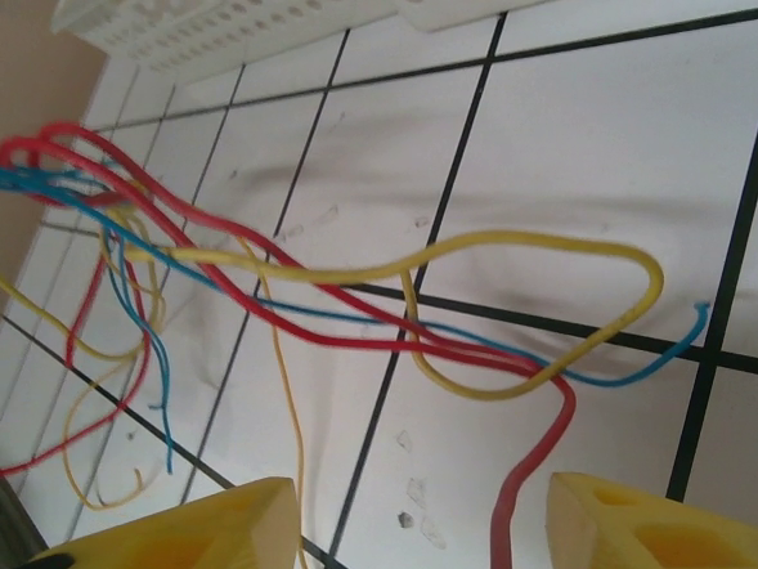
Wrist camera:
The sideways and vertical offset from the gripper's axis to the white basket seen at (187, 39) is 141 mm left and 86 mm up.
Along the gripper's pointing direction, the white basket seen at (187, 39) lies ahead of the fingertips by 285 mm.
